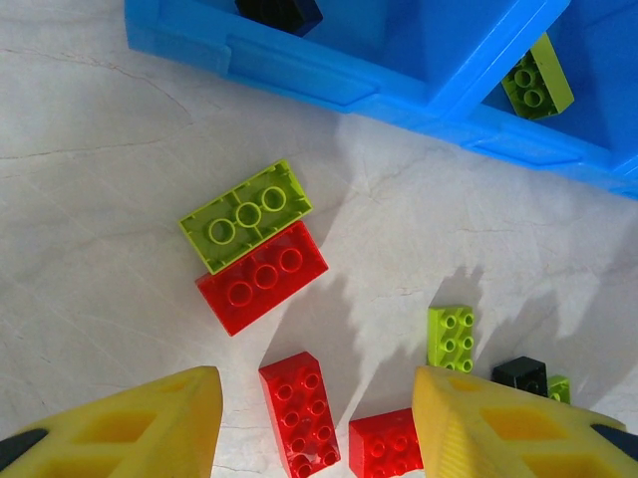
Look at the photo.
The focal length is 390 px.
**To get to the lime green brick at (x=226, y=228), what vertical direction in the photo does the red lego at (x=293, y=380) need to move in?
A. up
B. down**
A.

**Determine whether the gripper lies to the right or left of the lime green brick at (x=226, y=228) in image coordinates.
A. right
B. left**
A.

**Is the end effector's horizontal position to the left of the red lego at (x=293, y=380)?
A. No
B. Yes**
A.

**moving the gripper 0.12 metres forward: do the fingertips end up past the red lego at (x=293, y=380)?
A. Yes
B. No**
A.

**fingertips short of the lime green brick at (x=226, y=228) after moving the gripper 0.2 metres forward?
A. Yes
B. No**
B.

